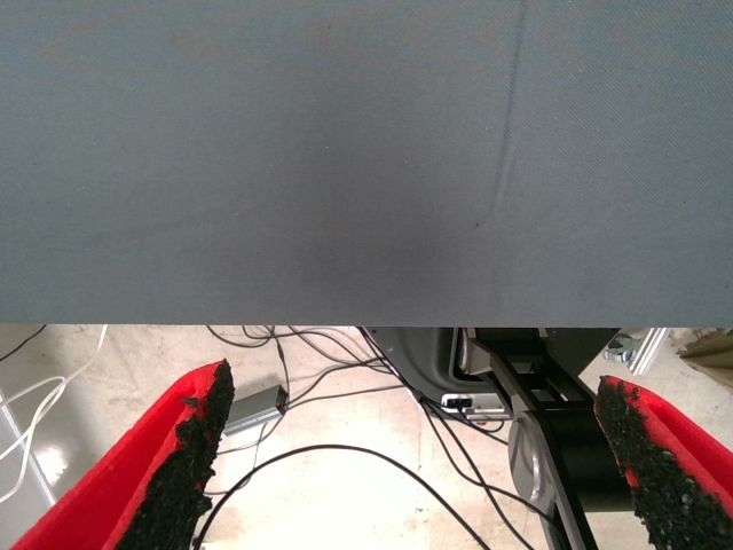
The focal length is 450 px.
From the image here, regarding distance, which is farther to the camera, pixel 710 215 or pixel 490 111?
pixel 710 215

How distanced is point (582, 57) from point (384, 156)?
0.327 feet

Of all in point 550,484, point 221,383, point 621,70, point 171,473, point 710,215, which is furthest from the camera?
point 550,484

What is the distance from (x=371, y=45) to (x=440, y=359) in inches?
33.58

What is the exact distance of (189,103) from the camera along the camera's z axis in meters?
0.20

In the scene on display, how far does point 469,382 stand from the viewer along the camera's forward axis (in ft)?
3.30

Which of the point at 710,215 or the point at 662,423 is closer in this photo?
the point at 662,423

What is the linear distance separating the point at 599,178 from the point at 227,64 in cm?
18.8

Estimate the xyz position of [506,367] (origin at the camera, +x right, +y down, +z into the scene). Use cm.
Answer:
(22.8, 14.9, 76.9)

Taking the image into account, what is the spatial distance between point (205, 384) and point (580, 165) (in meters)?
0.21

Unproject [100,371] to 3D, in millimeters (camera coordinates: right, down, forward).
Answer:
(-865, 288, 1398)

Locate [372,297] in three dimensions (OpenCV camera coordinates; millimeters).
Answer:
(-1, 9, 254)

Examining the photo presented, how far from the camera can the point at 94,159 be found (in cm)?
21.3

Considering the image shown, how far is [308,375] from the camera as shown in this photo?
1437 millimetres

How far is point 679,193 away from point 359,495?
1.75 metres

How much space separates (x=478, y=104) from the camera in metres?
0.21

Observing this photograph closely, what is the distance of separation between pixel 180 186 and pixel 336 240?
82mm

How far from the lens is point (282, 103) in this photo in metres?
0.20

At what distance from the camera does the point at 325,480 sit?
1682 mm

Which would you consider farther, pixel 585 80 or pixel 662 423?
pixel 585 80

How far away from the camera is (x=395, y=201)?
229 millimetres

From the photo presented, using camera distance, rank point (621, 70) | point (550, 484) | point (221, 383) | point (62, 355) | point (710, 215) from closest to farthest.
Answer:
1. point (221, 383)
2. point (621, 70)
3. point (710, 215)
4. point (550, 484)
5. point (62, 355)

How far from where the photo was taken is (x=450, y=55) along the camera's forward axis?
19.8 centimetres
